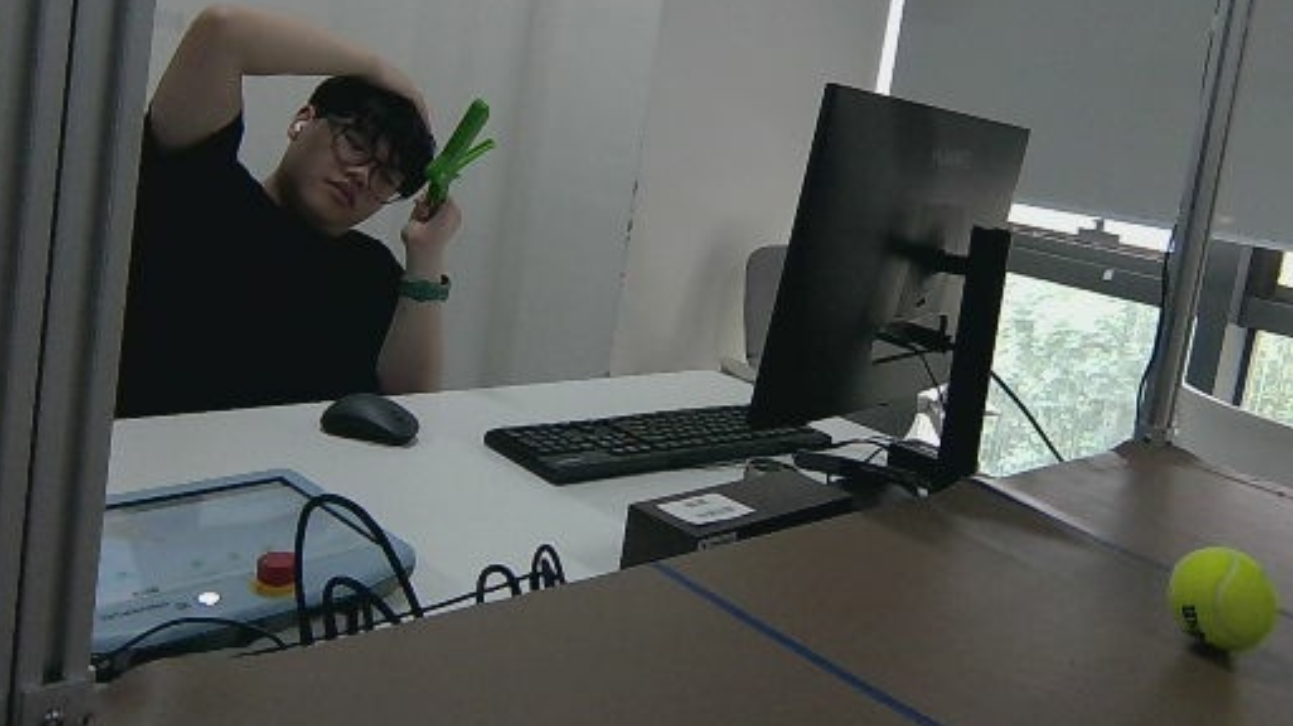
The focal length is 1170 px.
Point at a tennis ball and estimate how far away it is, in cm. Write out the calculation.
Position in the image: (1226, 606)
Edges: (1222, 548), (1222, 649)
Size in the image = 649 - 548 = 101 px
True size ≈ 6.5 cm
Depth = focal length · true size / size in the image = 1170 · 6.5 / 101 = 75.3 cm
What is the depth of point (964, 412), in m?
1.191
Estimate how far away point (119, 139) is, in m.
0.482
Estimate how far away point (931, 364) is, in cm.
129.0
